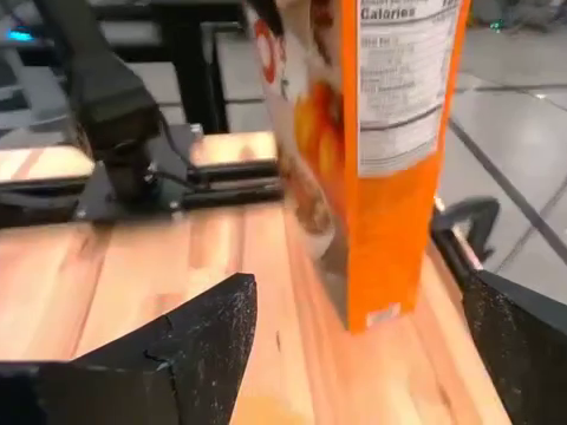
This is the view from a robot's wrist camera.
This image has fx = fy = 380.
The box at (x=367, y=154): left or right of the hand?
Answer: right
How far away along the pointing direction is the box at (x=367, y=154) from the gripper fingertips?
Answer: 13.2 cm
